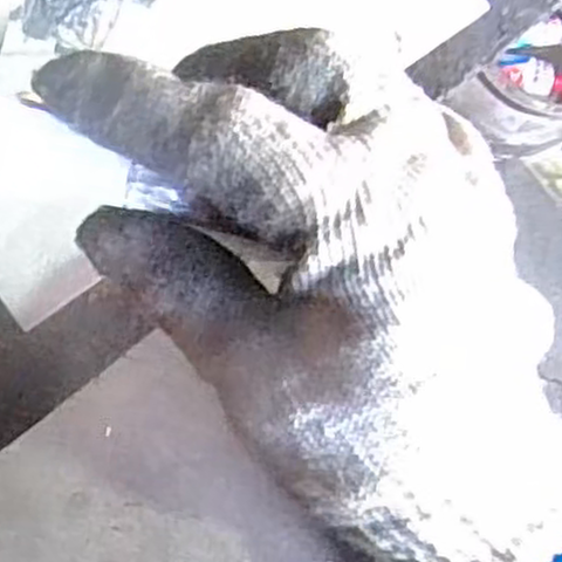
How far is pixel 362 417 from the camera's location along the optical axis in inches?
7.12

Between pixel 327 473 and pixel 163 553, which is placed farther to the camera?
pixel 163 553

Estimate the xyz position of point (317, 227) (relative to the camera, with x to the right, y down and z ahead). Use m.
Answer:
(0.007, -0.010, 0.174)

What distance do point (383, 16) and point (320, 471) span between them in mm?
348

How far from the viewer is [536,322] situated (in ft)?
0.680

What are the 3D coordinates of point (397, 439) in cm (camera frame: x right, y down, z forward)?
(2.3, 3.2, 18.1)

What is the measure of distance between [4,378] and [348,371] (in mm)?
310

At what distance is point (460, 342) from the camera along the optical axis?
0.619ft

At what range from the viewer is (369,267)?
0.572 feet

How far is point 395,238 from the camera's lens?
0.173 meters

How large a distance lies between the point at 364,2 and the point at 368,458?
353 millimetres

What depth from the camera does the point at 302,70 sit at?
19.0cm

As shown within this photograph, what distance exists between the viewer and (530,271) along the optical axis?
82.6 cm

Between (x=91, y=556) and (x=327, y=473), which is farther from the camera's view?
(x=91, y=556)

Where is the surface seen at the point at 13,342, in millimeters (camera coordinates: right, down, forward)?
(-136, 31, 447)

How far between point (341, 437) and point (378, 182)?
0.173 feet

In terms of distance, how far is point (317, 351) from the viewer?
0.183 meters

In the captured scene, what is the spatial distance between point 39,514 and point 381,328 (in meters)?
0.618

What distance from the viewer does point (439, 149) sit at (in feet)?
0.635

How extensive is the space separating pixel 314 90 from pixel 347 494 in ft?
0.281
